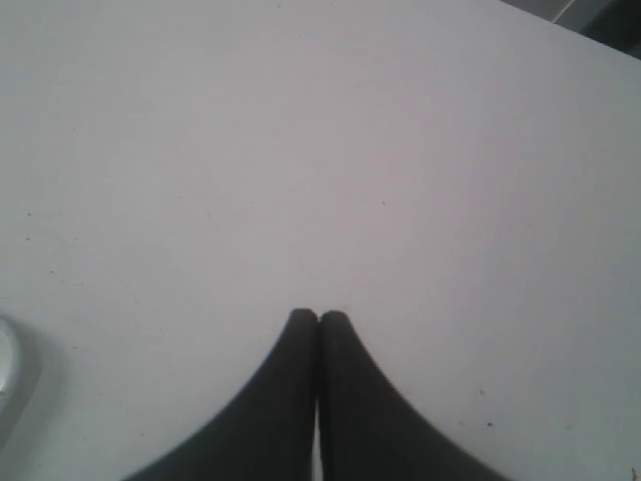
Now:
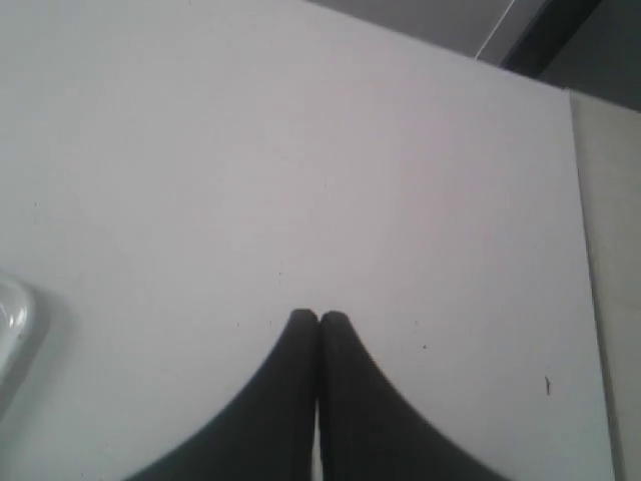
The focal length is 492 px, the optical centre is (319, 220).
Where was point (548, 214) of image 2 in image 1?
out of view
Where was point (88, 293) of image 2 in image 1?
[90, 333]
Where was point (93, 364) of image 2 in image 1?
[92, 427]
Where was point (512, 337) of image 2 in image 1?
[604, 414]
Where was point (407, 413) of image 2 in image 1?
on the gripper
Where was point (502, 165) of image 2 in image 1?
[616, 177]
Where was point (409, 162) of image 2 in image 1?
[497, 169]
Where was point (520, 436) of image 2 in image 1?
out of view
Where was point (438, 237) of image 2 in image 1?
[524, 275]
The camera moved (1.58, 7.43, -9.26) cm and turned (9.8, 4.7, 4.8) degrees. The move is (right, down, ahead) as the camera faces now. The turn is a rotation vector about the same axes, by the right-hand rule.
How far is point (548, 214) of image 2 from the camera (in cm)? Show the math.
Same point in image 1: out of view, so can't triangulate
Depth by eye ≈ 50.1 cm
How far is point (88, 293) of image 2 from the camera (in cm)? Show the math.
Same point in image 1: (90, 333)
Lens distortion: small
Without the rotation = (90, 333) rotated by (-9.8, -4.7, -4.8) degrees = (38, 457)
Shift in y = 457 - 293 = 164 px
Pixels from centre = 457 - 220 = 237 px
Depth = (focal length × move down - pixels from centre × move ahead) / shift = (492 × 7.43 - 237 × (-9.26)) / 164 = (3655.56 - (-2194.62)) / 164 = 5850.18 / 164 = 35.7 cm
